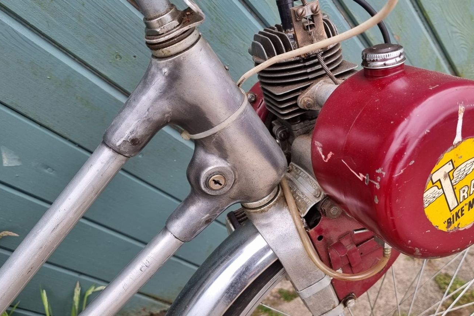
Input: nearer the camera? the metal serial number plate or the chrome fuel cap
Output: chrome fuel cap
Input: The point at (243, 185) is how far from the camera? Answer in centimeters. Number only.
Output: 53.8
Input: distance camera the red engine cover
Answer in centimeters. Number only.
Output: 47.3
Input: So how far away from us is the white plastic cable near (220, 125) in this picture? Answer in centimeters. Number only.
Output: 49.7
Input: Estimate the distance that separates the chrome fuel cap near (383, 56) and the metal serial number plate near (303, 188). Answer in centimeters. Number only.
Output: 17.1
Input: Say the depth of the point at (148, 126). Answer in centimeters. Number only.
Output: 48.8
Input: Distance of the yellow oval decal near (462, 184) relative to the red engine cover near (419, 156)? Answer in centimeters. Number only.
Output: 7.2
